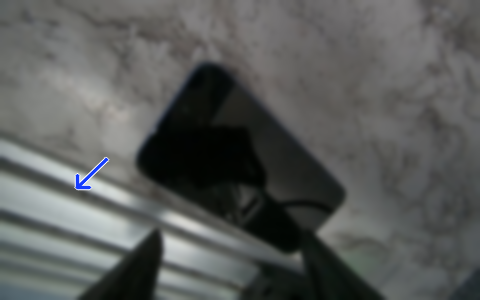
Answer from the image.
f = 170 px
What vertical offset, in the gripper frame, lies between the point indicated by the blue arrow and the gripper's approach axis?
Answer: Up by 2.2 cm
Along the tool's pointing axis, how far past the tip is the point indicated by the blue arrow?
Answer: 1.7 cm
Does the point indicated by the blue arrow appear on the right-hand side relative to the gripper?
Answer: No
